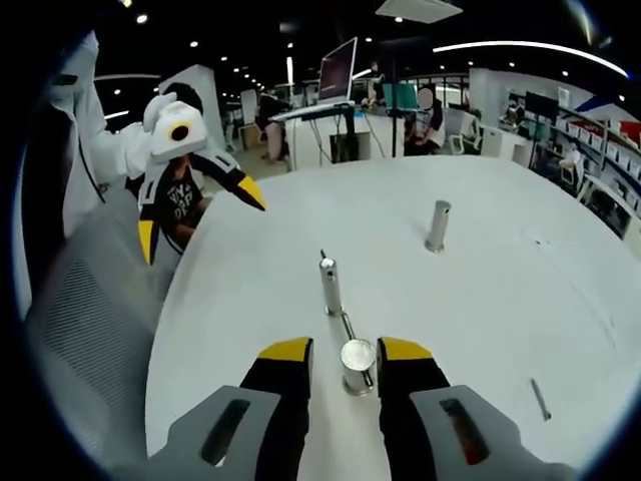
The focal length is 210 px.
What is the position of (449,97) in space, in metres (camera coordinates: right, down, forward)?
(2.978, -3.819, 3.894)

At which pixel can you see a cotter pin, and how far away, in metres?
[346, 325], 0.186 metres

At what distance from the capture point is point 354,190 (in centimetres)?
42.1

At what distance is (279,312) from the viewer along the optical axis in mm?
207

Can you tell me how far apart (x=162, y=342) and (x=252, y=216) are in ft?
0.891

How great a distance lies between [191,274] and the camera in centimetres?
26.3

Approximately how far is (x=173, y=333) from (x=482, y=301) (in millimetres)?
352

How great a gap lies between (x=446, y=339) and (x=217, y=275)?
282 millimetres

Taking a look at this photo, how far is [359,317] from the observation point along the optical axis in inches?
7.65

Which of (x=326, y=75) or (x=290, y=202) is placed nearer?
(x=290, y=202)

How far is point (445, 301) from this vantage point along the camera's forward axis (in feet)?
0.638

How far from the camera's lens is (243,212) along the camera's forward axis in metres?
0.396

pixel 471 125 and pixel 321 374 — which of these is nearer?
pixel 321 374

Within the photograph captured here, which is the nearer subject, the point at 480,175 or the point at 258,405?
the point at 258,405

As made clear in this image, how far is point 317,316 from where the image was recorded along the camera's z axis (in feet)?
0.654

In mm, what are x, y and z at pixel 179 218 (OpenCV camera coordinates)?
(-578, -100, 640)

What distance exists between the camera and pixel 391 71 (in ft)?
4.275

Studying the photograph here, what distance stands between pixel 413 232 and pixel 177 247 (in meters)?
0.399
